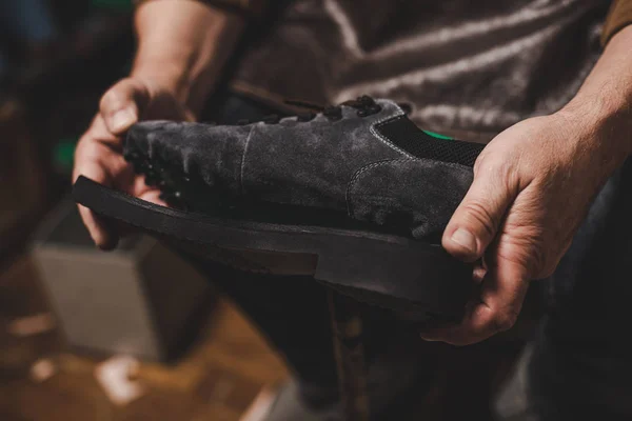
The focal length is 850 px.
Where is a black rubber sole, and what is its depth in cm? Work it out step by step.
Location: (332, 246)
Edges: (73, 193), (468, 291)
Size in the image = √((468 - 73)² + (291 - 193)²) = 407 px
Physical size ≈ 28.3 cm
Depth = focal length · physical size / size in the image = 850 · 28.3 / 407 = 59.1 cm
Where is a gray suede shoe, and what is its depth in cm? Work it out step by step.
Location: (312, 198)
Edges: (81, 179), (448, 220)
Size in the image = √((448 - 81)² + (220 - 179)²) = 369 px
Physical size ≈ 28.1 cm
Depth = focal length · physical size / size in the image = 850 · 28.1 / 369 = 64.7 cm
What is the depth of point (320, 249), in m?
0.599
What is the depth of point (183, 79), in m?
0.874
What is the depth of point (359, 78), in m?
0.856
